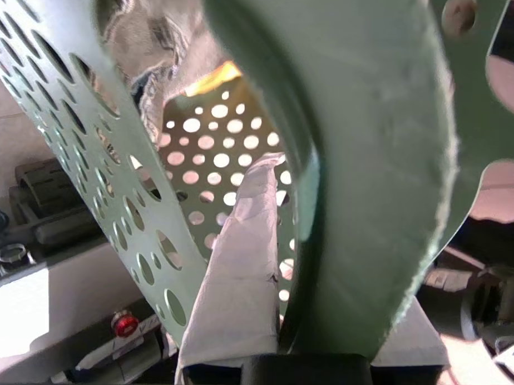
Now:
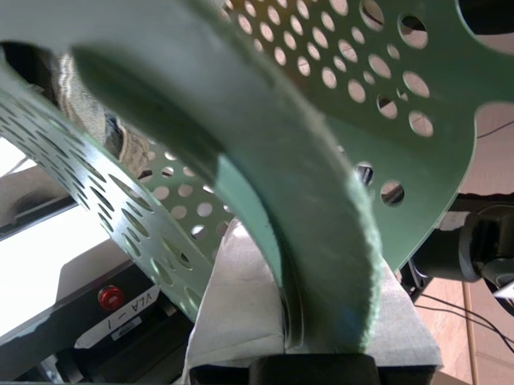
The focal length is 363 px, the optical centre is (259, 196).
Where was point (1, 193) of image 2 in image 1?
out of view
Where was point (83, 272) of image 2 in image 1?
[103, 298]
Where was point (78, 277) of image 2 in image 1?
[98, 304]
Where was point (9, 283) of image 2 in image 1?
[29, 314]
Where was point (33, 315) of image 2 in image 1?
[44, 342]
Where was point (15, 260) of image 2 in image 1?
[40, 292]
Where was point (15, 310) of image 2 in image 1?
[27, 340]
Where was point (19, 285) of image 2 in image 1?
[38, 315]
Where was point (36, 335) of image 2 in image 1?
[42, 360]
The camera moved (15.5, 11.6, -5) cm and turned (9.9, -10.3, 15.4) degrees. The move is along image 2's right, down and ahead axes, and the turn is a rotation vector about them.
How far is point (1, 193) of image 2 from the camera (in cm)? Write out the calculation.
In image 1: out of view, so can't triangulate
Depth ~ 58.7 cm
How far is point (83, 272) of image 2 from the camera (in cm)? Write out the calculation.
In image 1: (103, 298)
Lens distortion: small
Without the rotation = (103, 298) rotated by (-9.9, 10.3, -15.4) degrees = (207, 393)
Disparity in x = 207 - 83 = 124 px
Pixels from centre = 207 - 259 = -52 px
Depth = (focal length * move right - pixels from centre * move ahead) / disparity = (363 * 15.5 - (-52) * (-5)) / 124 = (5626.5 - 260) / 124 = 5366.5 / 124 = 43.3 cm
